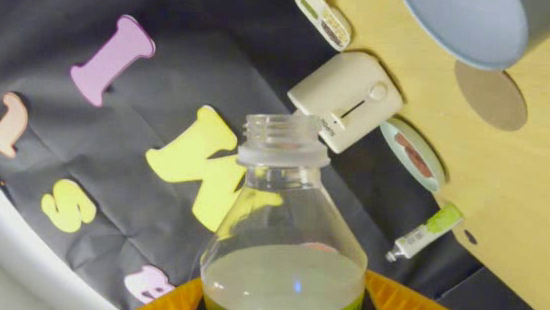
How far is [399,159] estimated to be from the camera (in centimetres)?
74.8

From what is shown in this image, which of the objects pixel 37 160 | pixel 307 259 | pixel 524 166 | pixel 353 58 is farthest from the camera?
pixel 37 160

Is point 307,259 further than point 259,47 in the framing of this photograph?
No

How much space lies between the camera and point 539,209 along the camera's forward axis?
32.7 cm

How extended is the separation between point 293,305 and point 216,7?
2.705 feet

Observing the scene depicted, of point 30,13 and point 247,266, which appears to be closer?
point 247,266

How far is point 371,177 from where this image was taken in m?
0.842

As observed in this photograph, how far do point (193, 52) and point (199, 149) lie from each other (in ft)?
0.996

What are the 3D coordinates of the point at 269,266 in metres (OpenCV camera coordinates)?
(-0.002, 0.041, 0.098)

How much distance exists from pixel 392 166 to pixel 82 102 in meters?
0.940

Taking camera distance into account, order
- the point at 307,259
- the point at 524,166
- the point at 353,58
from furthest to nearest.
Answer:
the point at 353,58, the point at 524,166, the point at 307,259

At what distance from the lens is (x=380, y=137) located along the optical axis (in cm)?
80.4

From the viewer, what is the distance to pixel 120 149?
35.50 inches

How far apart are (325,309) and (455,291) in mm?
1114

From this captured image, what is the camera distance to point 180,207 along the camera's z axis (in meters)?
0.950

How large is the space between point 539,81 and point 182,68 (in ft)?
2.584

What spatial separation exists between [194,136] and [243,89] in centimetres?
20.3

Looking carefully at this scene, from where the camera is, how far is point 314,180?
11.2 centimetres

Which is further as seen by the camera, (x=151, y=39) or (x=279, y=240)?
(x=151, y=39)

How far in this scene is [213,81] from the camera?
2.645 feet

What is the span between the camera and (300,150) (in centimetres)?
10.8

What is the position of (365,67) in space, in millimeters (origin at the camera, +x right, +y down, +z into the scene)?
(150, -166, 503)

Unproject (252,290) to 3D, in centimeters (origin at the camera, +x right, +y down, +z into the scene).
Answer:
(-0.7, 5.0, 9.5)
